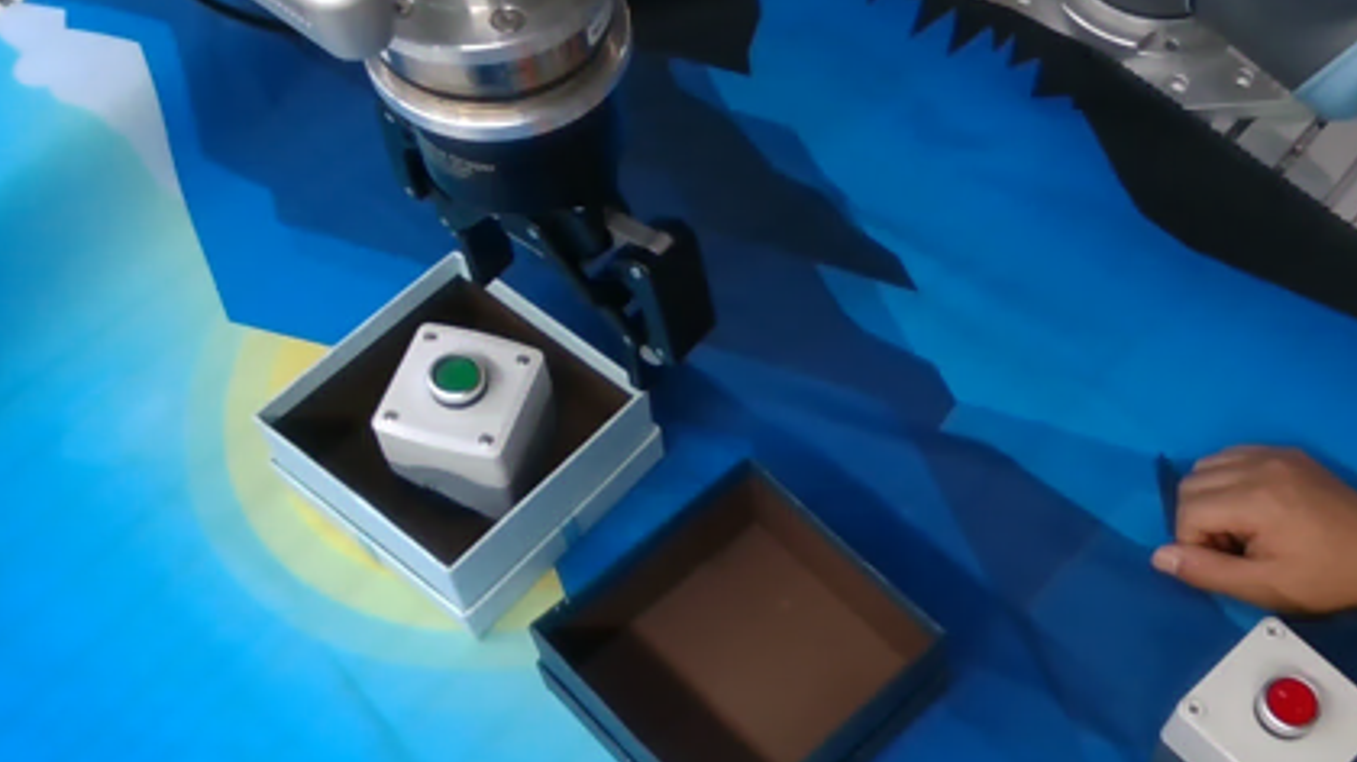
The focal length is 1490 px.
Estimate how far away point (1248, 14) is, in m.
0.90
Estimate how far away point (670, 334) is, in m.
0.56
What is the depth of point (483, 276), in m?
0.65
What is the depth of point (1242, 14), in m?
0.90
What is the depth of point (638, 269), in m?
0.53
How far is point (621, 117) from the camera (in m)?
0.53
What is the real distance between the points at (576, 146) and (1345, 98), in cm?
54.0
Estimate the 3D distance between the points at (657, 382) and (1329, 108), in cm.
49.3
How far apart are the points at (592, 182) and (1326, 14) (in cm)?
50.8
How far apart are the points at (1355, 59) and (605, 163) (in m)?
0.51
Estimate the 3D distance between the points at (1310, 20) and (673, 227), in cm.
48.9
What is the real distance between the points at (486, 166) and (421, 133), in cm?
2.7
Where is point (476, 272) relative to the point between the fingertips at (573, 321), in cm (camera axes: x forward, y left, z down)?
0.0, 4.2, -2.1
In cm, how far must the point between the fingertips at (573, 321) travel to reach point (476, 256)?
4.9
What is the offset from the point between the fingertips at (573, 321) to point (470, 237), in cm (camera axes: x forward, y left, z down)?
-1.8, 4.0, -3.3
